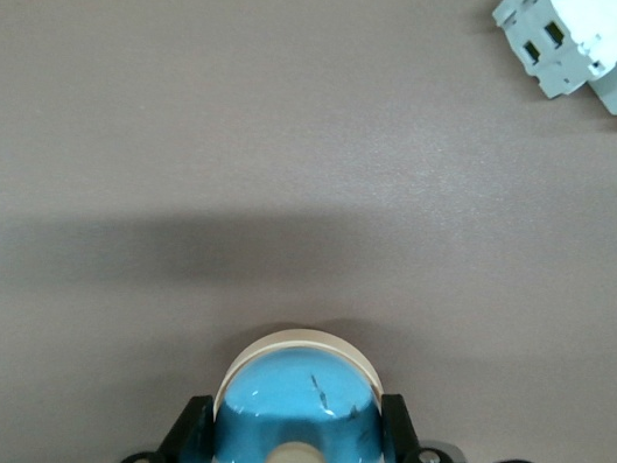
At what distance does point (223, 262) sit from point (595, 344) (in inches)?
6.31

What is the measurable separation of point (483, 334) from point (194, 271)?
12.3 centimetres

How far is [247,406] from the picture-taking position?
0.453ft

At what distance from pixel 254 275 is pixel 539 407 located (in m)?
0.13

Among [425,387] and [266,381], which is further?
[425,387]

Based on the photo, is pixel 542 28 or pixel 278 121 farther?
pixel 278 121

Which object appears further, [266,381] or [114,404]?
[114,404]

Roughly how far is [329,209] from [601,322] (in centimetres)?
12.4

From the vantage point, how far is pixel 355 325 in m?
0.19

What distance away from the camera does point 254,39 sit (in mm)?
183

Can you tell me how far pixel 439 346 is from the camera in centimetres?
18.5

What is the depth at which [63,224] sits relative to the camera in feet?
0.62

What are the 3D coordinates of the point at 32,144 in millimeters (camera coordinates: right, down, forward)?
(-112, -35, 187)

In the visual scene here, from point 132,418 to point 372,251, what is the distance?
124mm

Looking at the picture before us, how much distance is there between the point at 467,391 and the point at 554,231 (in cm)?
7.6

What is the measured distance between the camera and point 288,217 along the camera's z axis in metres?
0.18

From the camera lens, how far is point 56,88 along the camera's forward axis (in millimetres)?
186

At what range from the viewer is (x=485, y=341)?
0.606 feet

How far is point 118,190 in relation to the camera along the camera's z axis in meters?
0.19

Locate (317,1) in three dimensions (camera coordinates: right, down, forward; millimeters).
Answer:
(4, -90, 181)

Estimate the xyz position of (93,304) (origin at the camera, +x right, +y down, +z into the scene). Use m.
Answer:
(-0.089, 0.031, 0.190)
